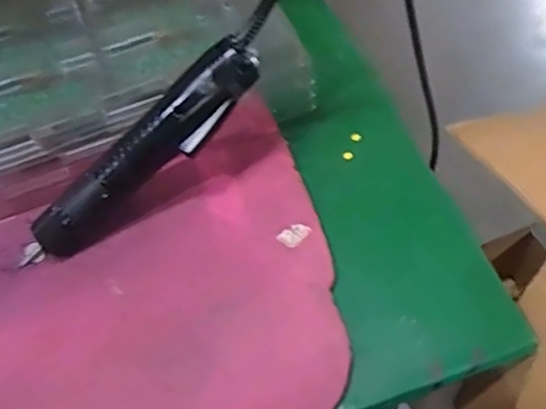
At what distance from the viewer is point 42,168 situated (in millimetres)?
493

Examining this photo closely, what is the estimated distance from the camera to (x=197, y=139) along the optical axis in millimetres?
455

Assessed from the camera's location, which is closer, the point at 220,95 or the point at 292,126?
the point at 220,95

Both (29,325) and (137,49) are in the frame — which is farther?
(137,49)

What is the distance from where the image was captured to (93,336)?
43.9 cm

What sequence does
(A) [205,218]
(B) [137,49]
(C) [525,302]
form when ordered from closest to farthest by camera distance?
(C) [525,302] → (A) [205,218] → (B) [137,49]

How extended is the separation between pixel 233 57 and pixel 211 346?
0.196m

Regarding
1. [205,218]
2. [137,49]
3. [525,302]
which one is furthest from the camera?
[137,49]

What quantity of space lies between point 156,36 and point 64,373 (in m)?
0.278

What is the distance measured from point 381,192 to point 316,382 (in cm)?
16.7

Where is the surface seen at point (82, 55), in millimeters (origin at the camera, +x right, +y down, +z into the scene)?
(-154, -122, 526)

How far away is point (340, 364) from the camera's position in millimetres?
405

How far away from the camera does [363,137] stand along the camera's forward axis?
1.723 feet

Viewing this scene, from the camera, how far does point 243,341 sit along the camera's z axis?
42.2 centimetres

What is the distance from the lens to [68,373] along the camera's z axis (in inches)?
16.83

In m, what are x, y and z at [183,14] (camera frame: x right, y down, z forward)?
(-0.077, -0.164, 0.552)

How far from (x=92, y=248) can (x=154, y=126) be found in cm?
10.2

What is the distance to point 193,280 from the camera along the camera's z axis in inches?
17.78

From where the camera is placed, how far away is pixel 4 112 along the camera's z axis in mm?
519

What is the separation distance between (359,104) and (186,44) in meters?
0.156

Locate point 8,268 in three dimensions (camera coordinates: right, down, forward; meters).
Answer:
(-0.195, 0.047, 0.480)
